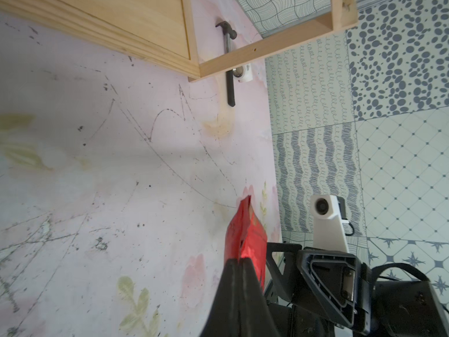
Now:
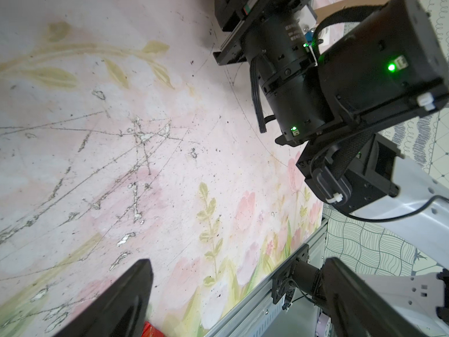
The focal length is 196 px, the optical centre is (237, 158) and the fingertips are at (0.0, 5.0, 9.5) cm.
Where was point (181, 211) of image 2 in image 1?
[91, 334]
